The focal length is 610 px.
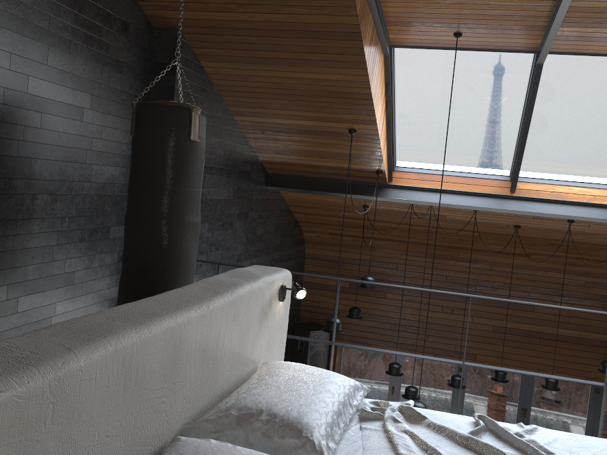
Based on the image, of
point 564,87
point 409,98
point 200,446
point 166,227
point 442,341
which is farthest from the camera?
point 442,341

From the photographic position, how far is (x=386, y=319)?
29.2 ft

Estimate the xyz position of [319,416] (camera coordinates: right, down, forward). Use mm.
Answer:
(55, 651, 2098)

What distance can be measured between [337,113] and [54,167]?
2556 millimetres

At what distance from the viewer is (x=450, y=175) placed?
6.54 meters

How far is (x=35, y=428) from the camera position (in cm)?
129

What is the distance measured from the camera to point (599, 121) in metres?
5.63

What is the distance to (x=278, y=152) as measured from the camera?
6364 mm

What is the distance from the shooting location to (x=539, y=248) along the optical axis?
7.76 m

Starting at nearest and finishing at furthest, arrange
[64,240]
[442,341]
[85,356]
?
[85,356] → [64,240] → [442,341]

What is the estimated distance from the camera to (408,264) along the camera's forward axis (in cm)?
878

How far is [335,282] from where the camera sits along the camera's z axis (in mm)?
9074

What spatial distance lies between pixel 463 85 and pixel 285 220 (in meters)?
3.09

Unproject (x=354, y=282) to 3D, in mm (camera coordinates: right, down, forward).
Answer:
(753, 823, 9009)

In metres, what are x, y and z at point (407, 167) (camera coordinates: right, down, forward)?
(1.15, -0.66, 6.66)

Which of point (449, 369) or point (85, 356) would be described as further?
point (449, 369)

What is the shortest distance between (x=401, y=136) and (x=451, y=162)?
63 cm

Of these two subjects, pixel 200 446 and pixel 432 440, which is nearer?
pixel 200 446

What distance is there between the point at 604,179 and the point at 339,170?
2737mm

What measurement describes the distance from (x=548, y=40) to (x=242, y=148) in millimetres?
2977

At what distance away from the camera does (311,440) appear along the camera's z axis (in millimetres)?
1953

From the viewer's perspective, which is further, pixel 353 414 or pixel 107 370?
pixel 353 414

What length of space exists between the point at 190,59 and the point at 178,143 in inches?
62.5
